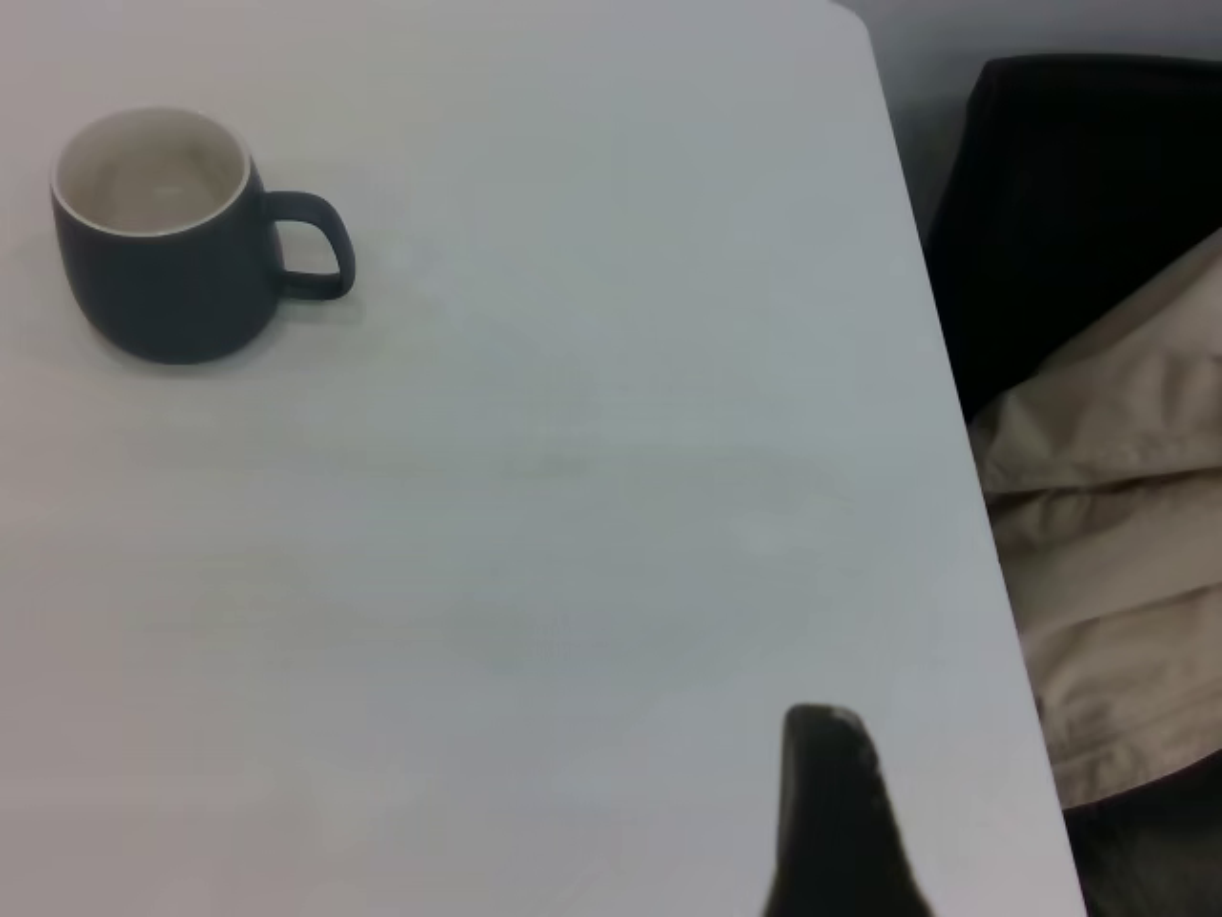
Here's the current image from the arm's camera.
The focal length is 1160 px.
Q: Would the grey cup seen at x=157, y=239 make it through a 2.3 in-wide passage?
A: No.
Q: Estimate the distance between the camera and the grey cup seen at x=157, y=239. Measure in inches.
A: 19.0
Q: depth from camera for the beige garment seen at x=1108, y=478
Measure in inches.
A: 25.9
